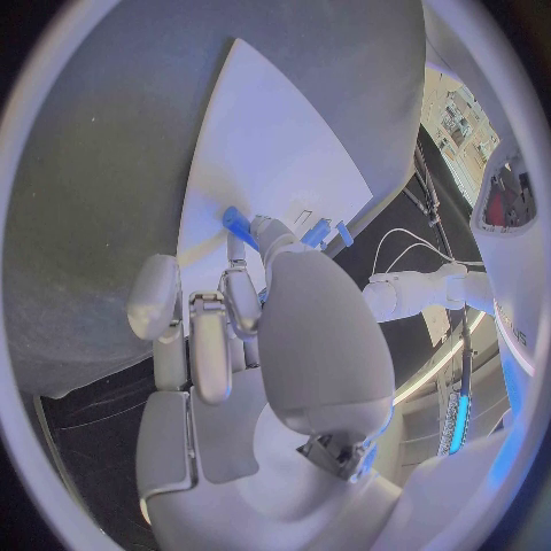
Question: Would you say the spot at 256,210 sits under 4 in away from the camera? Return a boolean.
Answer: false

Question: Estimate the camera's range to the spot at 180,223. Answer in a sentence.
Answer: Looking through the camera, the spot at 180,223 is about 3.7 in away.

Question: Could you work out the distance between the spot at 269,105 and the spot at 308,229? Answer in a sentence.
Answer: The direct distance between the spot at 269,105 and the spot at 308,229 works out to 5.4 in.

Question: What distance is there between the spot at 371,200 and the spot at 256,210? Answer in a sentence.
Answer: The 3D distance between the spot at 371,200 and the spot at 256,210 comes to 13.7 in.

